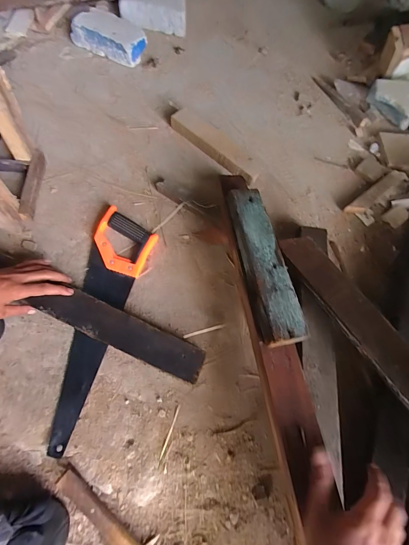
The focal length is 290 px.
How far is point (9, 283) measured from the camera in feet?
1.526

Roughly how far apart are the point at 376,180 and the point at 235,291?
0.467 m

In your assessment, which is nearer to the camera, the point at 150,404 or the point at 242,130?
the point at 150,404

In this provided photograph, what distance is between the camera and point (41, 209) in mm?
611

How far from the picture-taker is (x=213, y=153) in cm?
68.0

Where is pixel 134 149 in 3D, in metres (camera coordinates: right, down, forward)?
(-0.172, -0.307, 0.687)

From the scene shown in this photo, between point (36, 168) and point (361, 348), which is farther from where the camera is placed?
point (36, 168)

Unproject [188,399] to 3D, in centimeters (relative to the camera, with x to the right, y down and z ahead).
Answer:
(-2.8, 21.2, 51.9)

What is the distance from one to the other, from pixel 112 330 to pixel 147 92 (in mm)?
665

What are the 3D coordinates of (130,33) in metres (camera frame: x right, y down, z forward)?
(-0.200, -0.647, 0.721)

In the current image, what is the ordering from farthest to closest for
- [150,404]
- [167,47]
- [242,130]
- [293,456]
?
1. [167,47]
2. [242,130]
3. [150,404]
4. [293,456]

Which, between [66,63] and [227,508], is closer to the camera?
[227,508]

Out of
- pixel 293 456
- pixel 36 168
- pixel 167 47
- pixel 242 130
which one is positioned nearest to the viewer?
pixel 293 456

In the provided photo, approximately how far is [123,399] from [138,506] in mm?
156

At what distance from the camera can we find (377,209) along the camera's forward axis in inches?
27.12

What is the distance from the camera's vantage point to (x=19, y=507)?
453mm

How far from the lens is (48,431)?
0.490 metres

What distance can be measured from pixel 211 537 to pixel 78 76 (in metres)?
1.064

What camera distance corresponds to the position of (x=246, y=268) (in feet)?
1.709

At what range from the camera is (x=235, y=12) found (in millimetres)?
961

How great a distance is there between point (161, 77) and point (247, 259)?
2.143ft

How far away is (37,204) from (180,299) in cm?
37.2

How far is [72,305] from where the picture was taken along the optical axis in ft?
1.669
